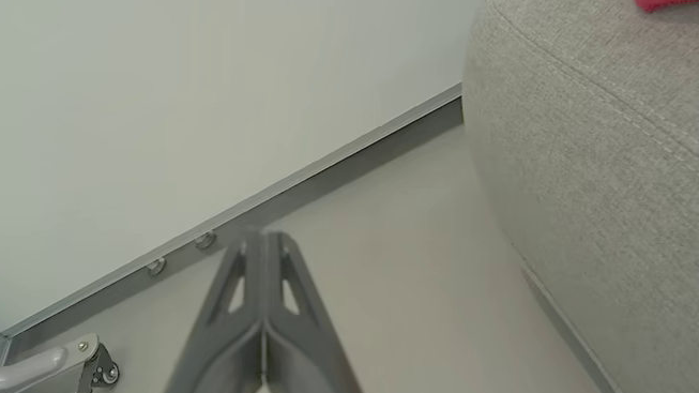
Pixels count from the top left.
Say the depth of the seat at (685, 138).
=> 0.24 metres
Which has the larger depth value, the spot at (134, 75) or the spot at (462, 141)?
=> the spot at (462, 141)
Range to the spot at (289, 164)?
=> 0.76 metres
Which one is more distant from the lens: the spot at (76, 71) or the spot at (650, 121)?
=> the spot at (76, 71)
How far from the camera would you say the spot at (100, 139) is?
=> 0.65 metres
Depth estimate for the spot at (104, 266), please.
=> 0.78 metres
In the actual world, the seat at (685, 138) is how far from the spot at (650, 121)?
=> 0.02 metres
